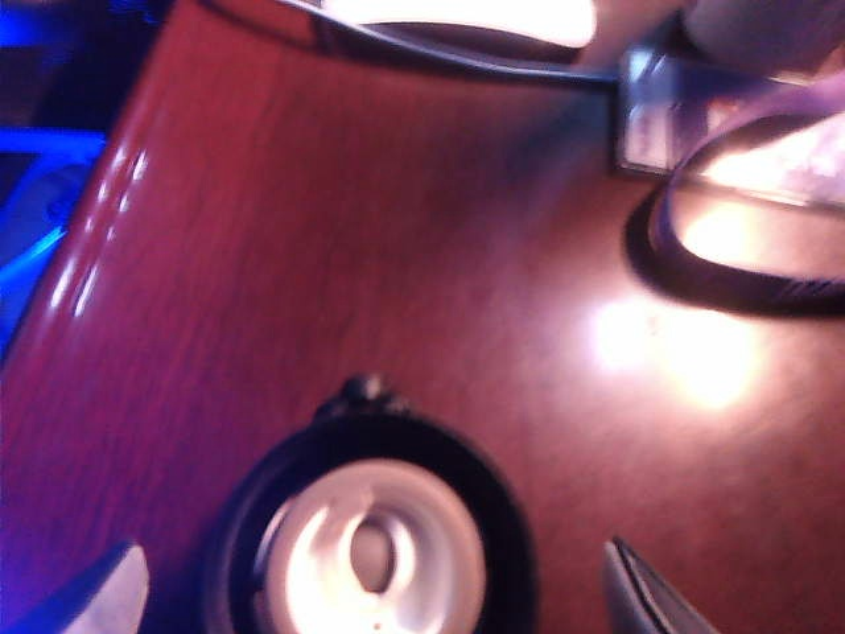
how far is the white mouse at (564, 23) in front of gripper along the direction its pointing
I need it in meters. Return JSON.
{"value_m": 0.211}
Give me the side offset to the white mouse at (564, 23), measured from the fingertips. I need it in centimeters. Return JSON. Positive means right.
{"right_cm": 5.9}
